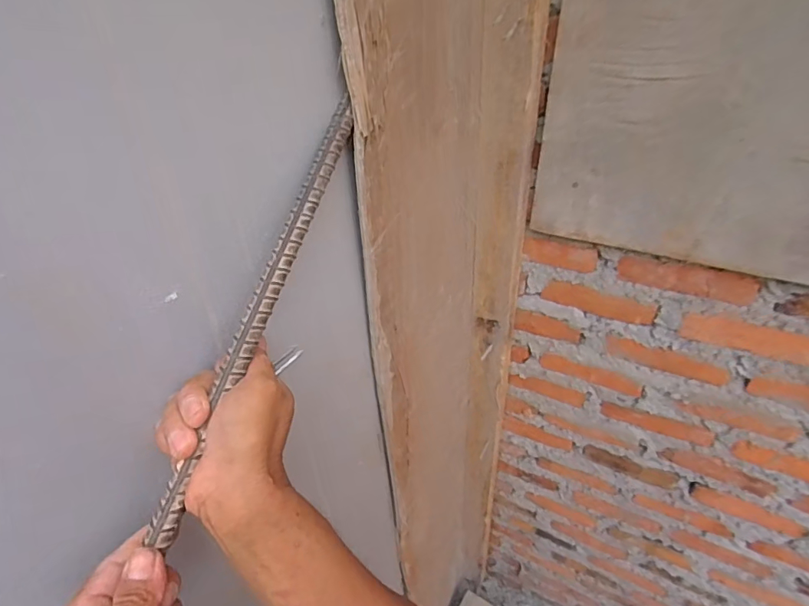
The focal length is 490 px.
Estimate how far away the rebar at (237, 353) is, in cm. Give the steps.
Edges: (350, 100), (155, 548)
Real size ≈ 33.2 cm
Apparent size = √((350 - 155)² + (548 - 100)²) = 489 px
Depth = focal length × real size / apparent size = 490 × 33.2 / 489 = 33.3 cm
